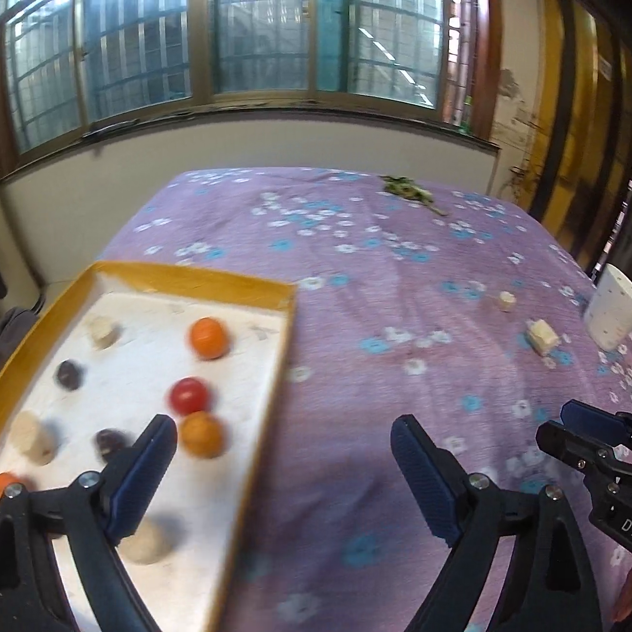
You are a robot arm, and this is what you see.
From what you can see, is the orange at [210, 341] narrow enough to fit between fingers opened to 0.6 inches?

no

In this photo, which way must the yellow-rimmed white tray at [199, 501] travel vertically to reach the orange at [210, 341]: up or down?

up

